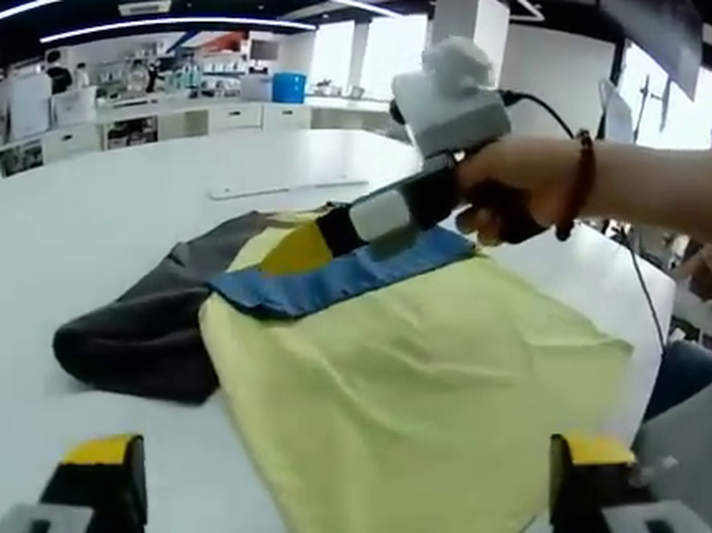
**Assess if the garment seen at (413, 401) is at a larger distance from the camera than the point at (467, 288).**
No

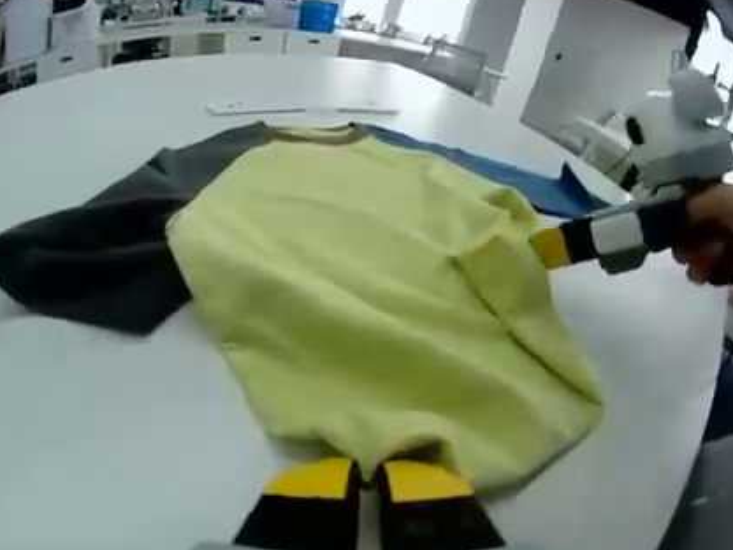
**Assess if the point at (215, 71) is at a larger distance from the camera than the yellow garment seen at (375, 287).**
Yes

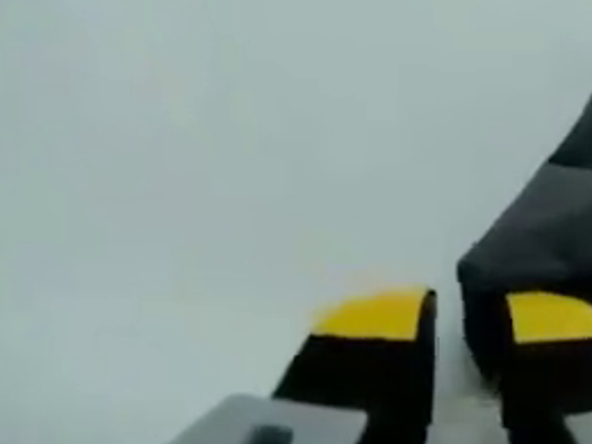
**Assess if the point at (110, 265) is at a larger distance from the camera than the white table seen at (167, 124).**
No

